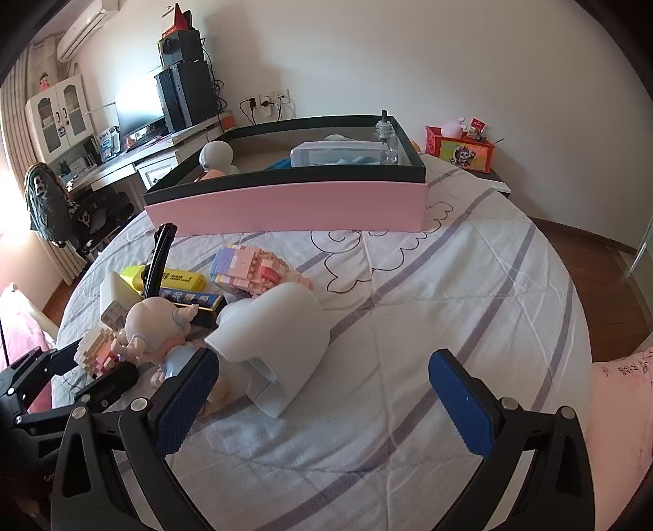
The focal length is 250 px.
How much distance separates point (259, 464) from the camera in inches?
3.71

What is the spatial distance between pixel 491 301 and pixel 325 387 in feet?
0.402

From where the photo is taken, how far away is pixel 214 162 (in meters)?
0.258

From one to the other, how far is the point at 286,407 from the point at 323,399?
20 mm

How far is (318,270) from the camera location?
0.184 metres

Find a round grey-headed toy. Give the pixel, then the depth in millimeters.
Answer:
[216, 157], 258 millimeters

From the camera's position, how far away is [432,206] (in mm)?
228

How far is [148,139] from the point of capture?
3.698 ft

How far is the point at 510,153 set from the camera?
40.72 inches

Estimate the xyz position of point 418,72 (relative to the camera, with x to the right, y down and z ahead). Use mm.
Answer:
(489, -1049, 882)

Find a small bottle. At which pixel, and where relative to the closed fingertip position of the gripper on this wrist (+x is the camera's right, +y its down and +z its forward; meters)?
(385, 126), offset (0.084, -0.239, 0.152)

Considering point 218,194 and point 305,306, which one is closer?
point 305,306

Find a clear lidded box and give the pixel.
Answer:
(338, 153)

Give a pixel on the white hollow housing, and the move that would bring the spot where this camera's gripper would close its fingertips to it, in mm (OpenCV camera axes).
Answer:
(281, 326), offset (-19, -16, -21)

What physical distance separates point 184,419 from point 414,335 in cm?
12.3

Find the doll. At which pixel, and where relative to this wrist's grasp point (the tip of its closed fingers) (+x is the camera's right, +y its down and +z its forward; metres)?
(159, 331), offset (-0.086, -0.010, -0.019)

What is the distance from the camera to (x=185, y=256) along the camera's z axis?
0.710 ft

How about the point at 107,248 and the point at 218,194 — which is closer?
the point at 218,194

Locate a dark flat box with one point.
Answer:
[192, 300]

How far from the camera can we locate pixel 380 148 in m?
0.194

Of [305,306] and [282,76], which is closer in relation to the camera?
[305,306]

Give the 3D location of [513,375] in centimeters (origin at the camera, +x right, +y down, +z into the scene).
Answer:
(10.9, 5.4, 10.5)

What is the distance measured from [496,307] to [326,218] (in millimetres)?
150
